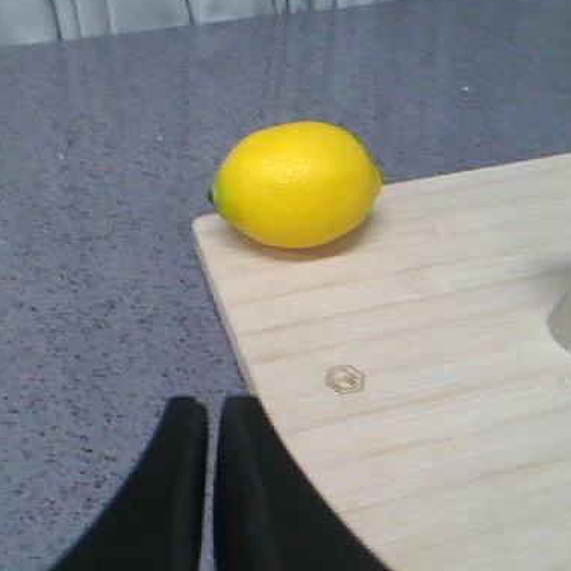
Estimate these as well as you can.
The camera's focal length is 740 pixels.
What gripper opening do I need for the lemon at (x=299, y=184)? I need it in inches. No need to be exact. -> About 3 in
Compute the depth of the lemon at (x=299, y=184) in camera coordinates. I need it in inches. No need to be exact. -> About 14 in
